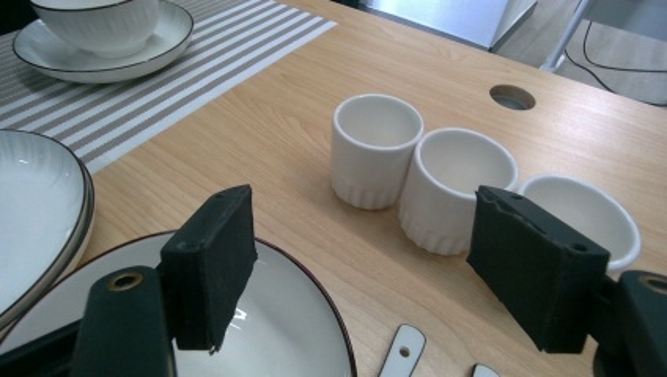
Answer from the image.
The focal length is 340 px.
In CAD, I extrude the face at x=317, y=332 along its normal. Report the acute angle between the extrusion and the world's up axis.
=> 68 deg.
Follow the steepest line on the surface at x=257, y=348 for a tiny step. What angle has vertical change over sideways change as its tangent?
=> 23 deg.
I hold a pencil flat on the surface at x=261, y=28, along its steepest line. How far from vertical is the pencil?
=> 90 deg.
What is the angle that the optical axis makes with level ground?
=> 49 deg.
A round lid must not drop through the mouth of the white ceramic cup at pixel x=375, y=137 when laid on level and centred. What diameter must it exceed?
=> 2.2 inches.
